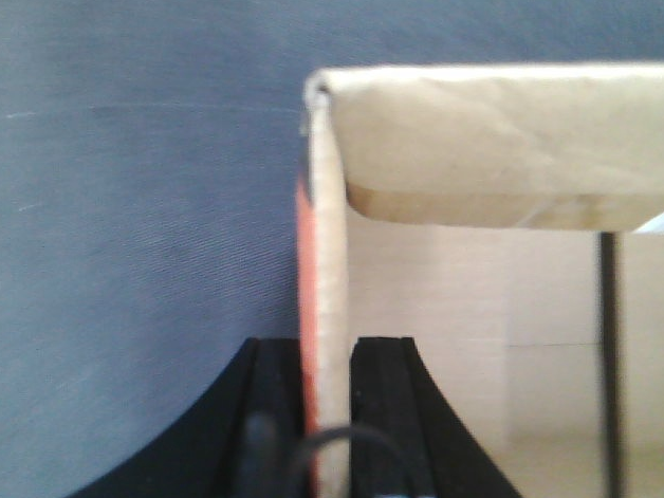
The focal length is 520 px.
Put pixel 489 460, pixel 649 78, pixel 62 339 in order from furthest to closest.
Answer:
pixel 62 339, pixel 649 78, pixel 489 460

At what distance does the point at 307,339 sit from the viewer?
0.297 ft

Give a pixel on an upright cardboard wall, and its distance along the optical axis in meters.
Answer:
(336, 238), 0.094 meters

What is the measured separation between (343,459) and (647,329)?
0.26 metres

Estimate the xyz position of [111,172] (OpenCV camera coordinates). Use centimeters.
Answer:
(-11.2, -3.9, 26.2)

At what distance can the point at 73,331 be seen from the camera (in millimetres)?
267

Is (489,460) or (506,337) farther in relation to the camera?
(506,337)

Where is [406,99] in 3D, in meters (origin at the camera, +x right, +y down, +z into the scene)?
(0.016, -0.032, 0.111)

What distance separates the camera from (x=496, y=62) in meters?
0.28

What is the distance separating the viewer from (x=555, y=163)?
142mm

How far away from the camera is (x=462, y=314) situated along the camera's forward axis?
27.4 centimetres

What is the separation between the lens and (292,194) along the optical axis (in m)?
0.26

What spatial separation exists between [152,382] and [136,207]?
89 mm

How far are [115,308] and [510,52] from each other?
24.7 cm

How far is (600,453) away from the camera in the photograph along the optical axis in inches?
11.16

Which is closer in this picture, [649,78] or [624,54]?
[649,78]

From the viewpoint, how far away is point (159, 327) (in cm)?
26.5

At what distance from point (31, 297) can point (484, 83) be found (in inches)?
9.87
